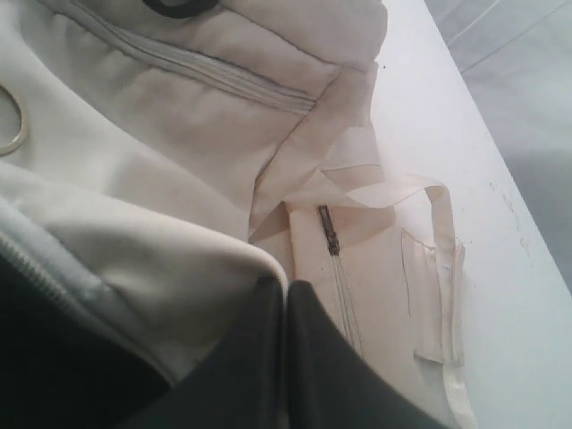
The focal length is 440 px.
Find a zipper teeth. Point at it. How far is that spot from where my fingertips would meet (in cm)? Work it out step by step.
Where the fingertips would meet: pixel (283, 313), depth ~ 12.0 cm
Zipper teeth: pixel (227, 76), depth ~ 25.9 cm
Ahead = object depth - fingertip depth = 25.9 - 12.0 = 13.9 cm
Right of the fingertips ~ -3.3 cm
Down from the fingertips ~ -10.2 cm
Distance = sqrt(ahead**2 + right**2 + down**2) = sqrt(13.9**2 + (-3.3)**2 + (-10.2)**2) = 17.6 cm
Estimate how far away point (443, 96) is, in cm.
50.0
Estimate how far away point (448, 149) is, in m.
0.473
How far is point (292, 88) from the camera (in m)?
0.275
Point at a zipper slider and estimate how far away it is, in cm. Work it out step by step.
Location: (323, 209)
Edges: (323, 205), (336, 256)
Size in pixels = sqrt((336 - 323)**2 + (256 - 205)**2) = 53 px
Real size ~ 4.0 cm
Depth = focal length * real size / size in pixels = 440 * 4.0 / 53 = 33.2 cm
